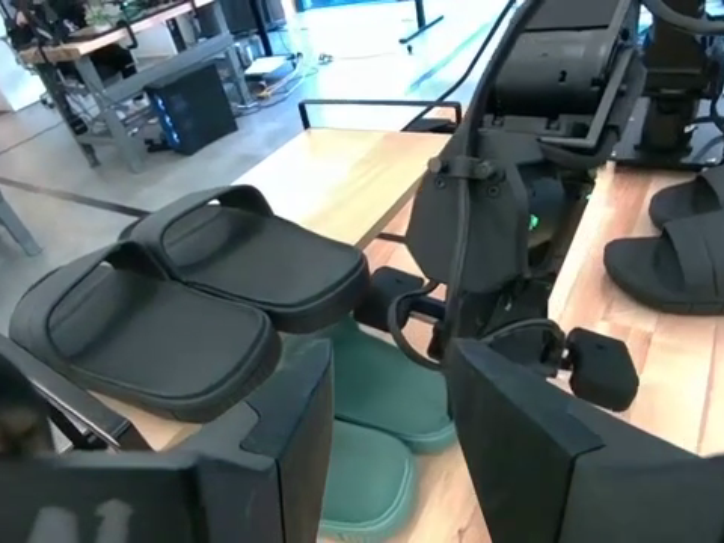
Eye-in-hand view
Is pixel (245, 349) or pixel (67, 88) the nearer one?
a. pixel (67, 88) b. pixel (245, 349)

b

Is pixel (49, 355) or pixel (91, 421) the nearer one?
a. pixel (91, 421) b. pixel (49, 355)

a

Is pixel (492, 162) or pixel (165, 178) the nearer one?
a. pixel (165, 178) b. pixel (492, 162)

b

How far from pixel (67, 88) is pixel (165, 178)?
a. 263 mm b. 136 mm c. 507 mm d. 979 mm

d

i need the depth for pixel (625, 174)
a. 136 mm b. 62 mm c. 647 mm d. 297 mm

c

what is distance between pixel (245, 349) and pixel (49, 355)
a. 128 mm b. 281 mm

a

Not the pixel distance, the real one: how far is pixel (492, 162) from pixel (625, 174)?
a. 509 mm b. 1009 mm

a

